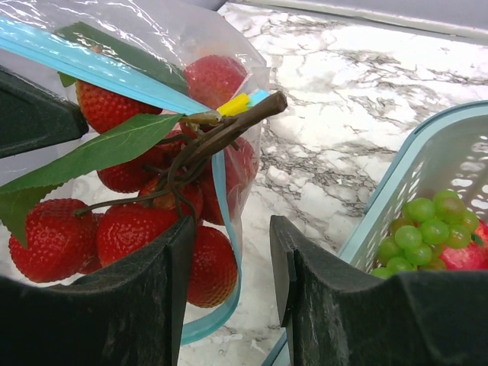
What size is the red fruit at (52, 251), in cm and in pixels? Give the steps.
Actual span ~ 3.6 cm
Opposite edges: (52, 200), (52, 280)
Apparent span = 280 - 200 = 80 px
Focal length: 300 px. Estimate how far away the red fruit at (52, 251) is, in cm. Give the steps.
Depth = focal length * actual span / apparent span = 300 * 3.6 / 80 = 13.5 cm
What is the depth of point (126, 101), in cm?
12.0
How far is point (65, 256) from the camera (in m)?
0.13
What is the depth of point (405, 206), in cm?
23.9
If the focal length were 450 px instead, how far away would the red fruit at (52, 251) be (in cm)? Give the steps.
Depth = focal length * actual span / apparent span = 450 * 3.6 / 80 = 20.2 cm
